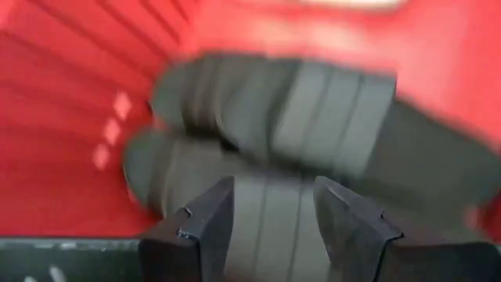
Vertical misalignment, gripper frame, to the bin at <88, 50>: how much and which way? up 57 millimetres
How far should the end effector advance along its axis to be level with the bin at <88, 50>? around 136 millimetres
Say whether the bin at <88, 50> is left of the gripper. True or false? true
